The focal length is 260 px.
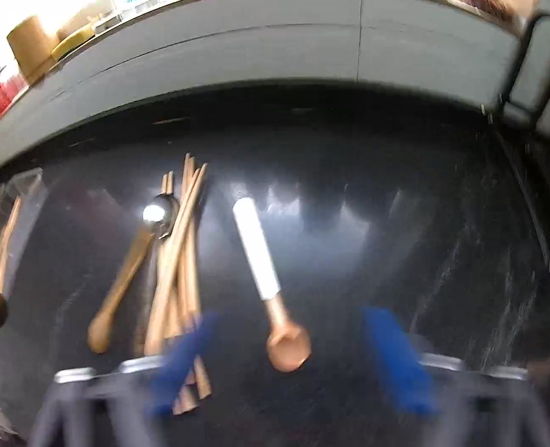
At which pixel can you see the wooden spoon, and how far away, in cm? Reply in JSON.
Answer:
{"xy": [119, 289], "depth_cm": 20.9}

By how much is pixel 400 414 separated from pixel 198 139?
0.353 meters

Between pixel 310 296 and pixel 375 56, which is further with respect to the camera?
pixel 375 56

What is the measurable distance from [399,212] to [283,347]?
0.511 feet

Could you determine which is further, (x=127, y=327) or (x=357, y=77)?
(x=357, y=77)

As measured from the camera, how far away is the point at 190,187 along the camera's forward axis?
0.252 meters

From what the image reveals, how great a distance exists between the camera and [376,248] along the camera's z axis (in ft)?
0.670

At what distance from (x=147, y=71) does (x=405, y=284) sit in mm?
401

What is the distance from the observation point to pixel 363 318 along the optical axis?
0.176 metres

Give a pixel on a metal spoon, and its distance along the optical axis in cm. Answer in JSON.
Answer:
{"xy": [159, 218], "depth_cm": 23.1}

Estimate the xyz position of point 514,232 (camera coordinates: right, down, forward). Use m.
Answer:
(0.259, 0.002, 0.191)

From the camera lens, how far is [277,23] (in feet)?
0.740

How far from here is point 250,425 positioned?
14.4 centimetres

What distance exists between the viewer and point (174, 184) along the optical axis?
10.70 inches

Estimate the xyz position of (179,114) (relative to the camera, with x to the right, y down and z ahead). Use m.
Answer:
(-0.140, -0.161, 0.336)

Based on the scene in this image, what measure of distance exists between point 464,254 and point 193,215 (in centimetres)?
25.8

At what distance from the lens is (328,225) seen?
222 mm

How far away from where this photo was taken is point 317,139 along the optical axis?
28.1cm

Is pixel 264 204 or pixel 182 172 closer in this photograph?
pixel 264 204
